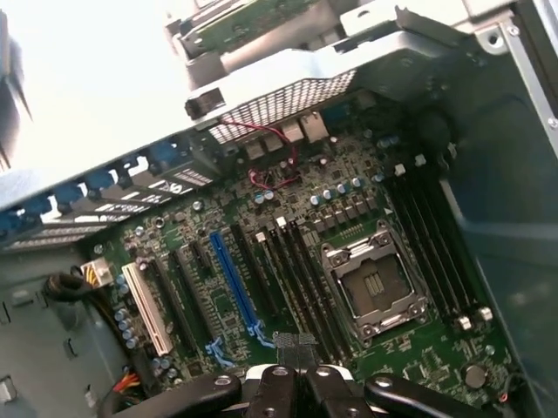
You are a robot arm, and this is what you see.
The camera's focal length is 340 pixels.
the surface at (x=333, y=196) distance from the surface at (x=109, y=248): 21.4 cm.
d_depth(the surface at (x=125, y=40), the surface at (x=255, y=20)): 5.1 cm.
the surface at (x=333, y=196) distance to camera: 31.7 cm.
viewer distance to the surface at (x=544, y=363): 27.5 cm.
